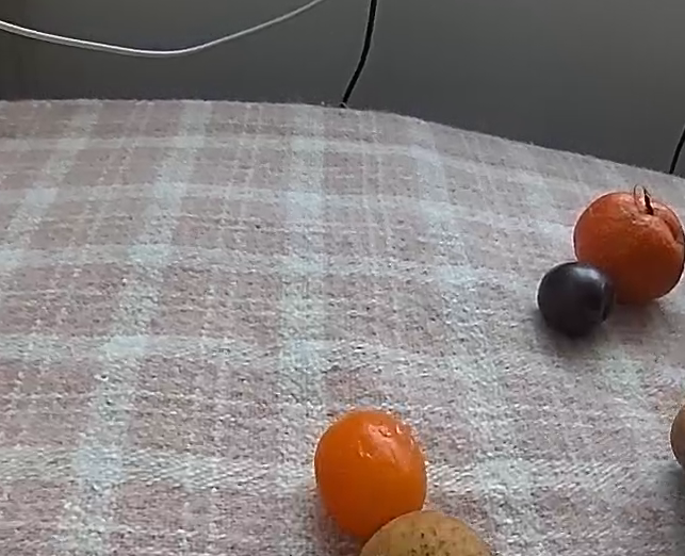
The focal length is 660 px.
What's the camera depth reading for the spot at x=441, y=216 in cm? 23.9
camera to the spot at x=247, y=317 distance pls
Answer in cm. 18.6
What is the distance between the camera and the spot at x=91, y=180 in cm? 23.0
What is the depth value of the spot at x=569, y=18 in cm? 39.9
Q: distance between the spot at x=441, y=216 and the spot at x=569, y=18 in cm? 24.9
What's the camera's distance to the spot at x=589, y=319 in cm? 19.4
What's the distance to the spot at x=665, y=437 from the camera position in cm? 17.2
